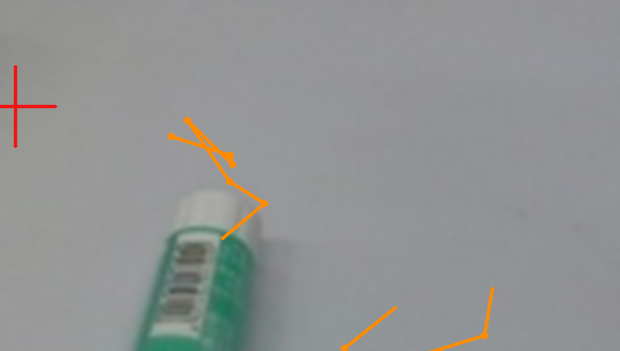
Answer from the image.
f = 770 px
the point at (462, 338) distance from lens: 20.0 centimetres
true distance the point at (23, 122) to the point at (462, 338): 17.1 centimetres
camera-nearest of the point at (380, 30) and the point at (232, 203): the point at (232, 203)
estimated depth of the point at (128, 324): 20.3 centimetres
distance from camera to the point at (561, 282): 21.4 centimetres
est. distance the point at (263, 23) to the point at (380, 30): 4.8 centimetres
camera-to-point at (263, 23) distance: 32.2 centimetres
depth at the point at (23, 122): 27.2 centimetres
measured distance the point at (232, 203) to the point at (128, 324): 4.2 centimetres
